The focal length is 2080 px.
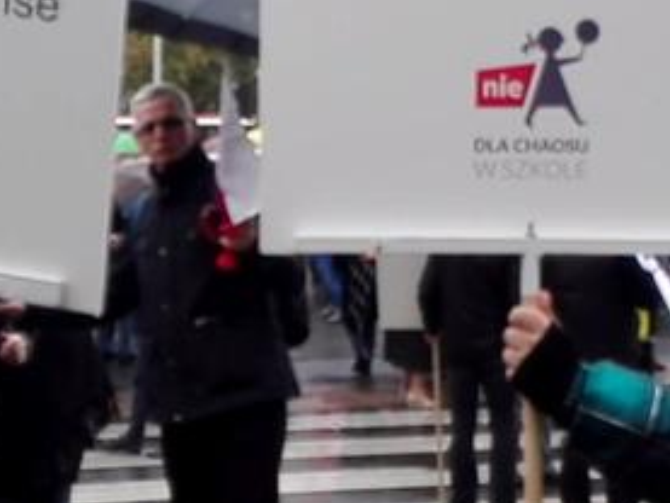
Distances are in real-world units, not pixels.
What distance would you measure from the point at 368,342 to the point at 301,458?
12.7 ft

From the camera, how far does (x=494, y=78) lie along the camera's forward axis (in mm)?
3374

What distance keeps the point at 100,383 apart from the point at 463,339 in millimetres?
2871

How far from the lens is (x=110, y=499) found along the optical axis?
1021 cm

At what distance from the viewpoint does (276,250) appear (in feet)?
11.1

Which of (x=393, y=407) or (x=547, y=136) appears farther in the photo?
(x=393, y=407)

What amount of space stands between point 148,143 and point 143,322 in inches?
20.7

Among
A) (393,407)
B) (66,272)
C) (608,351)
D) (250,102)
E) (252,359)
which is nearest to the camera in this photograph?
(66,272)

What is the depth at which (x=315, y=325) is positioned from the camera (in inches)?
783

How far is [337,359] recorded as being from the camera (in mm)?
16677

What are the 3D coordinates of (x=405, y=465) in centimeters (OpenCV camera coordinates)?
(38, 115, 1130)

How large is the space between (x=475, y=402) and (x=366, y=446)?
8.96ft

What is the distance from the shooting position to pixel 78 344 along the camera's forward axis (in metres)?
6.56

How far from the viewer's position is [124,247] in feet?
20.6

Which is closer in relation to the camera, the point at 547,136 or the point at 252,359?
the point at 547,136

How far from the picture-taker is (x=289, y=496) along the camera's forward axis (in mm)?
10342

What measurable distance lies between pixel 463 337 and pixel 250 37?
2503mm

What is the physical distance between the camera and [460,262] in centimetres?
923

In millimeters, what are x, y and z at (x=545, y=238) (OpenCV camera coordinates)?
(344, -22, 3404)

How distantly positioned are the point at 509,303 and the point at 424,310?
53 cm

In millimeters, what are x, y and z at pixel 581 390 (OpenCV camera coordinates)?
(320, 180, 2712)

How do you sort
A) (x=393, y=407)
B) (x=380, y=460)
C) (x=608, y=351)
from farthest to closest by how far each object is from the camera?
(x=393, y=407) > (x=380, y=460) > (x=608, y=351)

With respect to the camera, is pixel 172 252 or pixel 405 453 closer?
pixel 172 252
